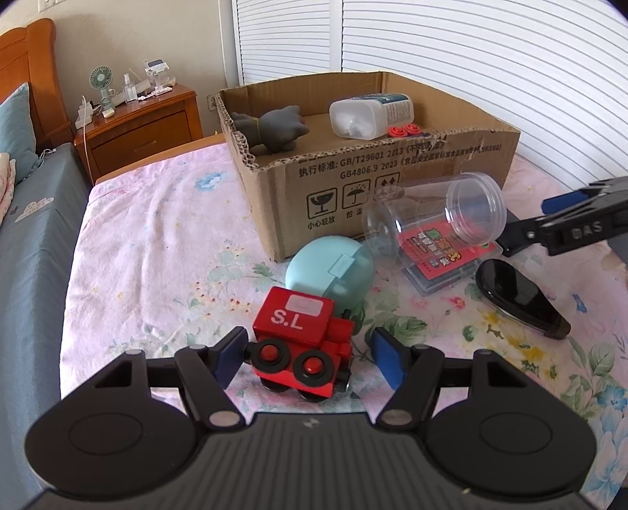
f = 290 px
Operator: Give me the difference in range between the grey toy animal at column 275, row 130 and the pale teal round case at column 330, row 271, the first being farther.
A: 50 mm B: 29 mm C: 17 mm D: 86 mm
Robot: D: 86 mm
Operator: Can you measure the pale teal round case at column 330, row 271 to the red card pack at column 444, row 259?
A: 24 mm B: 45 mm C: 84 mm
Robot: C: 84 mm
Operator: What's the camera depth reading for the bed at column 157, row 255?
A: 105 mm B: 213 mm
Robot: B: 213 mm
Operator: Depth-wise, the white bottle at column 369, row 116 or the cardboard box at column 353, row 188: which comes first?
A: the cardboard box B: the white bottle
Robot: A: the cardboard box
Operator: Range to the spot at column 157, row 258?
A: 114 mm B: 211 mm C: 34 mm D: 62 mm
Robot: B: 211 mm
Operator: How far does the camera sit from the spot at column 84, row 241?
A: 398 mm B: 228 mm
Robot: B: 228 mm
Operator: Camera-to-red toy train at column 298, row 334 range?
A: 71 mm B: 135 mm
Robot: B: 135 mm
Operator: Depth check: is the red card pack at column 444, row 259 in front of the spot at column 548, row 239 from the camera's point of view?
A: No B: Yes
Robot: A: No
